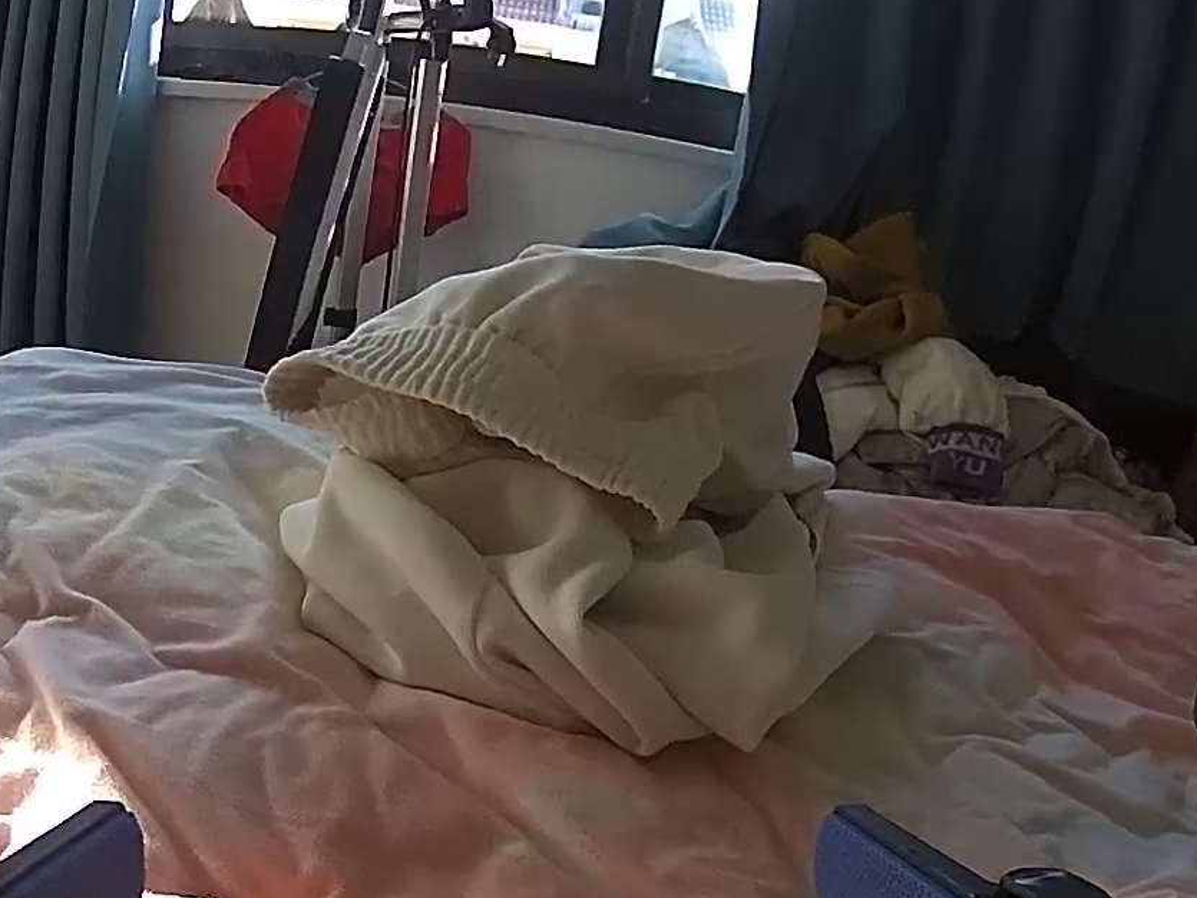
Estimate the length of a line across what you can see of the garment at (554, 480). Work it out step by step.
Physical size ≈ 21.3 cm
Opposite edges: (536, 250), (575, 728)
Size in pixels = sqrt((575 - 536)^2 + (728 - 250)^2) = 480 px
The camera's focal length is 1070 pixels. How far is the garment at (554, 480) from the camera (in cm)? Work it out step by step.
Distance from the camera = focal length * physical size / size in pixels = 1070 * 21.3 / 480 = 47.5 cm
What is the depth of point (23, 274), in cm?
166.6
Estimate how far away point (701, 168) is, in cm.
165.0
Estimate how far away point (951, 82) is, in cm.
149.1
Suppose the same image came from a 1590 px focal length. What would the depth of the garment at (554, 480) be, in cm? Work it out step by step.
Distance from the camera = focal length * physical size / size in pixels = 1590 * 21.3 / 480 = 70.6 cm
